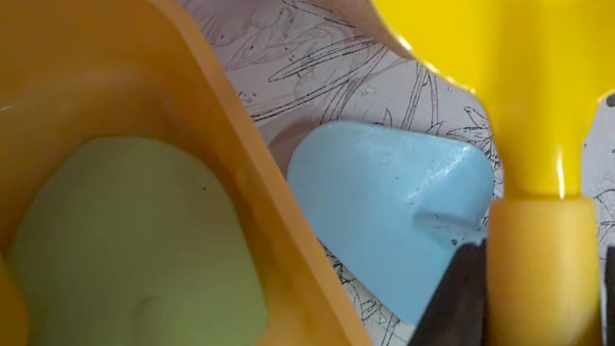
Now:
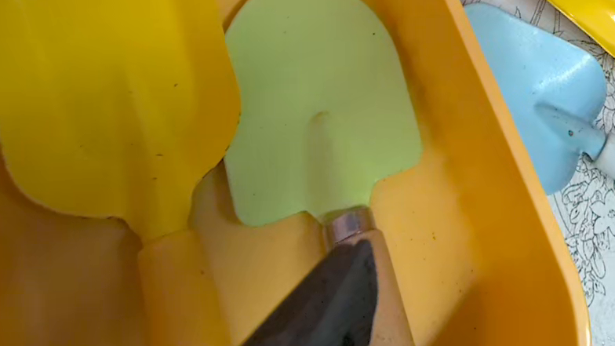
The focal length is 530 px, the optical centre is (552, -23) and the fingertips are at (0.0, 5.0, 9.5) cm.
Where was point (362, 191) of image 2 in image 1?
out of view
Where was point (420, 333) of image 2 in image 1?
out of view
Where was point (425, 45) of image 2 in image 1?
[253, 194]
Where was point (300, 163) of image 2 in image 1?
out of view
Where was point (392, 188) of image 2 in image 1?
out of view
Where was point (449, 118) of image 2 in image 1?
[295, 270]
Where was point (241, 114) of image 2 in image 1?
[34, 334]
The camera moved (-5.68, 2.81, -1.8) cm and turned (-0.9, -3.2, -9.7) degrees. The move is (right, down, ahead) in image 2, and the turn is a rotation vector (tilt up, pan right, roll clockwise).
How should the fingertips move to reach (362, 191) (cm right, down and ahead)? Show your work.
Match in image 1: out of view, so can't triangulate
Depth by eye ~ 20.9 cm
Right of the camera ~ -7.5 cm
Down from the camera ~ 7.9 cm
From the fingertips = (right, down, depth) - fingertips = (-7.5, 7.9, 20.9) - (0.0, 5.0, 9.5) = (-7.5, 2.9, 11.4) cm
Would closing now pinch that exact spot? no
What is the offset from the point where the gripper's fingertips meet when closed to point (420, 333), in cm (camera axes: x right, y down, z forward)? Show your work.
Match in image 1: out of view, so can't triangulate
Depth by eye ~ 20.5 cm
Right of the camera ~ -5.1 cm
Down from the camera ~ 12.9 cm
From the fingertips = (right, down, depth) - fingertips = (-5.1, 12.9, 20.5) - (0.0, 5.0, 9.5) = (-5.1, 7.9, 11.0) cm
Would closing now pinch that exact spot? no
